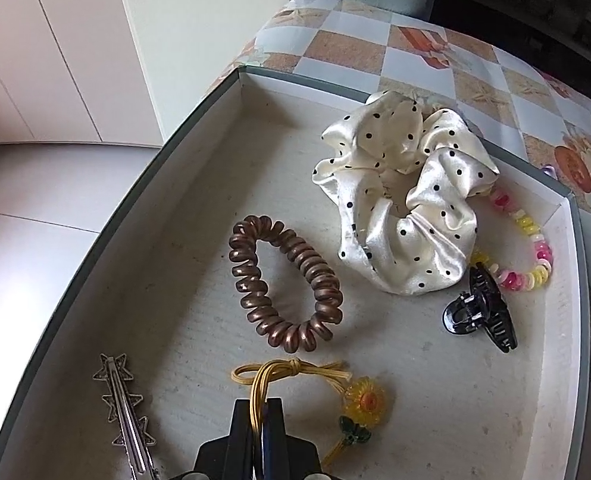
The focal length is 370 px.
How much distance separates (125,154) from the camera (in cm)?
99.3

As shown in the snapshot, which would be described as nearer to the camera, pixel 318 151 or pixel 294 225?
pixel 294 225

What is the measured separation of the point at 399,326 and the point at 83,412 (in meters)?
0.140

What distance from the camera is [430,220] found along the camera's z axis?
15.4 centimetres

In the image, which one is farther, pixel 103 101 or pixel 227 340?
pixel 103 101

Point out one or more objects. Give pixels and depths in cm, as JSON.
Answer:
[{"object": "shallow grey-rimmed tray", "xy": [575, 326], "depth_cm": 13.5}, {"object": "sunflower charm", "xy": [366, 402], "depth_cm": 12.4}]

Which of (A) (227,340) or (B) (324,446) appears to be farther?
(A) (227,340)

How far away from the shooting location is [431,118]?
0.166 metres

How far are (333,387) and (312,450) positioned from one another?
49 mm

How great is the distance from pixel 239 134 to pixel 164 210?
0.072 meters

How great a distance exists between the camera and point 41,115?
855 mm

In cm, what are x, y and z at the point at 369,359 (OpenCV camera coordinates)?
(3.1, 4.8, 14.2)

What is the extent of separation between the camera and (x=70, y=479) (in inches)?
4.07

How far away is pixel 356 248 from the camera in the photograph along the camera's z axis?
5.91 inches

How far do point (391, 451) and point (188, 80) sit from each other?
0.609 meters

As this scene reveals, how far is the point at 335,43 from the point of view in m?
0.300

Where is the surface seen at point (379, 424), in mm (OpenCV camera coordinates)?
(34, 70, 128)

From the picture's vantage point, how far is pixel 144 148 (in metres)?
1.001
